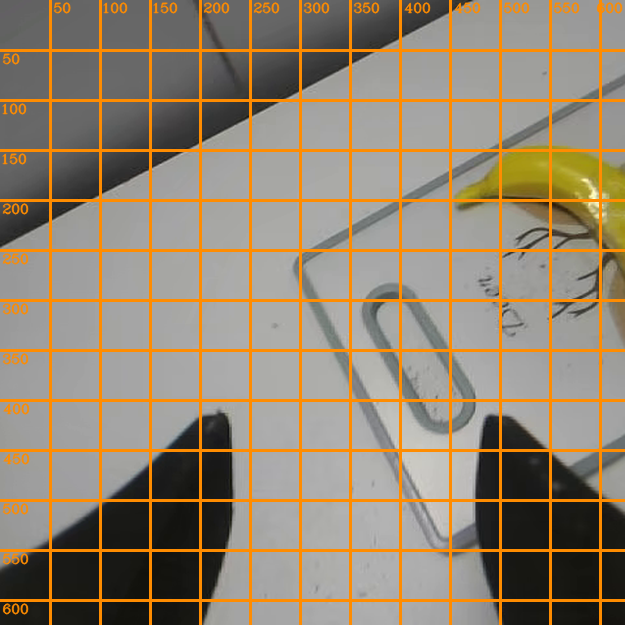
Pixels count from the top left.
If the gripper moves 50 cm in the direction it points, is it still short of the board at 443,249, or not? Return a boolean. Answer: false
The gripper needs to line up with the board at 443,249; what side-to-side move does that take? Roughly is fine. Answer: right 7 cm
